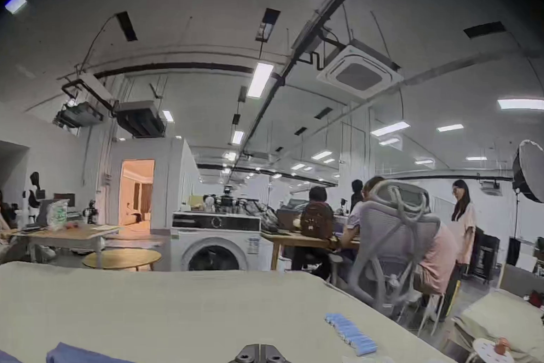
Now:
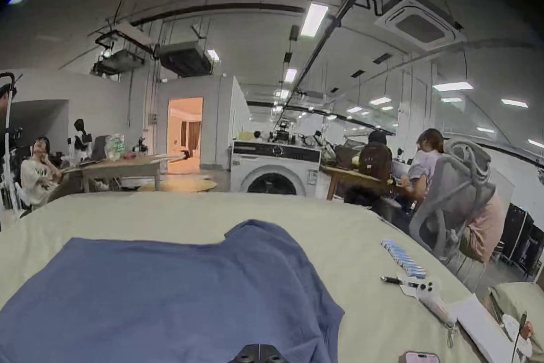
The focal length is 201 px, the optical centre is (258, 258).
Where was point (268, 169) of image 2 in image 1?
[208, 242]
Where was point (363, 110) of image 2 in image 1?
[306, 166]
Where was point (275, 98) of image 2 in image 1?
[223, 160]
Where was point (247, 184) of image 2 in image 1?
[188, 258]
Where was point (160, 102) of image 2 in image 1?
[113, 162]
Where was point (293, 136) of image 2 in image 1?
[236, 201]
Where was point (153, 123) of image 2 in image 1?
[106, 184]
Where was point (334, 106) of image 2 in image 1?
[279, 164]
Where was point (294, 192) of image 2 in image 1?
[236, 263]
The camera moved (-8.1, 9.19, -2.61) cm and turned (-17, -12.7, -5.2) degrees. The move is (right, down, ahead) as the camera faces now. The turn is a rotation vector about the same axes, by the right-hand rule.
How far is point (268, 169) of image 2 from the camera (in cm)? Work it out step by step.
Same point in image 1: (208, 242)
Lens distortion: too large to triangulate
Depth by eye: about 123.7 cm
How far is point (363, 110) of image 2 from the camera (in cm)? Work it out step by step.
Same point in image 1: (306, 166)
Lens distortion: too large to triangulate
Depth by eye: about 570.5 cm
